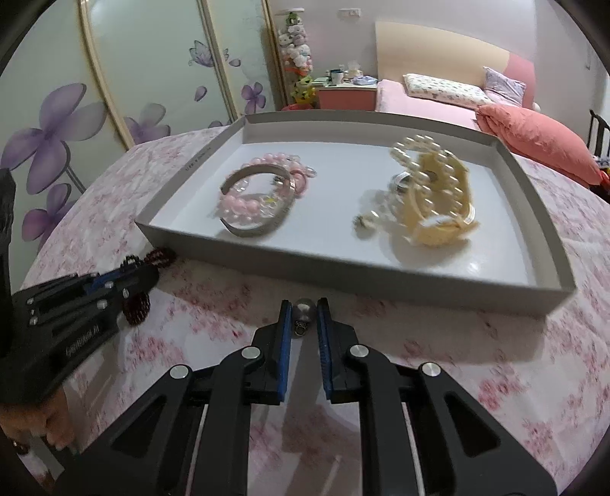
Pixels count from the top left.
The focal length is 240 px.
Query: Give me the range from the camera to pixel <366, 76>.
Result: ~147.4cm
Query: Which one is more in the foreground, pixel <181, 185> or pixel <486, 280>?
Result: pixel <486, 280>
Query: Quick one: pixel <331, 58> or pixel <245, 400>, which is farther out from the camera?
Result: pixel <331, 58>
Query: What's the z-distance of pixel <267, 105> from the camera?
Result: ~169.3cm
Query: Find the distance between pixel <446, 186> and the camera.
Result: ~14.5cm
Query: Between pixel <181, 185> and pixel <245, 400>, how far is it?
Result: ~20.6cm
Query: how far is it pixel <366, 76> to pixel <446, 186>
Result: ~191.6cm
